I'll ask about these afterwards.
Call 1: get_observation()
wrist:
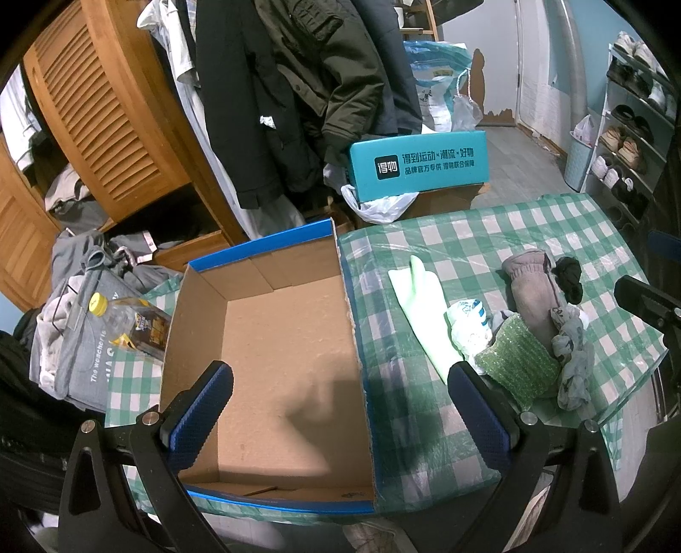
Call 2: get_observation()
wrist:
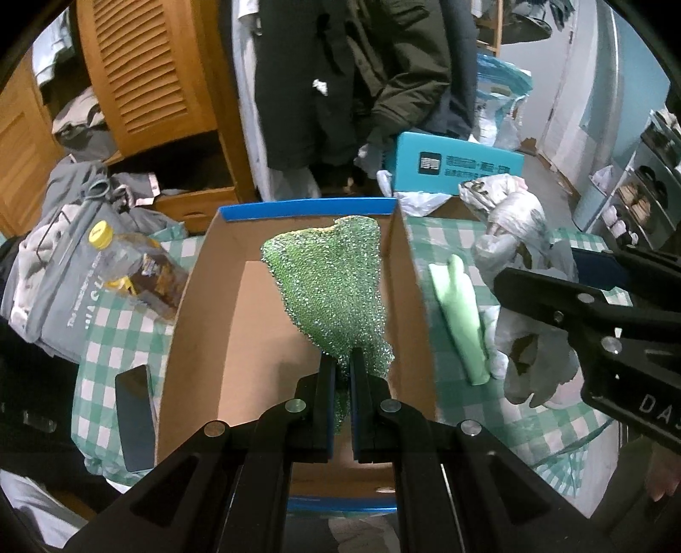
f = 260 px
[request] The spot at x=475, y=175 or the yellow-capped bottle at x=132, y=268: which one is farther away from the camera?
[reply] The spot at x=475, y=175.
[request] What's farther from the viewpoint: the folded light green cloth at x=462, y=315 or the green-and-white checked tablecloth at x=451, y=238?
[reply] The green-and-white checked tablecloth.
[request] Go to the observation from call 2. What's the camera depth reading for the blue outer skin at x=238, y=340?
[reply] Approx. 31.8cm.
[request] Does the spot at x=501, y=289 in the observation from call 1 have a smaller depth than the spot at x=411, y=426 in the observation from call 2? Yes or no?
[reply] No.
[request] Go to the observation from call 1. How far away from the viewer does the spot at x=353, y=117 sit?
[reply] Approx. 44.5cm.
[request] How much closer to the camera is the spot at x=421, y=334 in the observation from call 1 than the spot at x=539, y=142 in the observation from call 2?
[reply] 94.5cm.
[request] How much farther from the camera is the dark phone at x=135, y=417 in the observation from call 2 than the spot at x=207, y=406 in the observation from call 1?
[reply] 16.8cm.
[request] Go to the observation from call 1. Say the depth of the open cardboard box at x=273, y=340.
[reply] Approx. 36.4cm.
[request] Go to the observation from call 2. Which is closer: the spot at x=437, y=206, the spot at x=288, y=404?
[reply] The spot at x=288, y=404.
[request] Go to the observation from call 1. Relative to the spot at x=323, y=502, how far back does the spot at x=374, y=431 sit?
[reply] Approx. 9.3cm.
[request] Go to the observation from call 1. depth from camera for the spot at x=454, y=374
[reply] Approx. 9.8cm.
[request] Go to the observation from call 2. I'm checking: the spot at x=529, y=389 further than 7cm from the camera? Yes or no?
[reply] Yes.
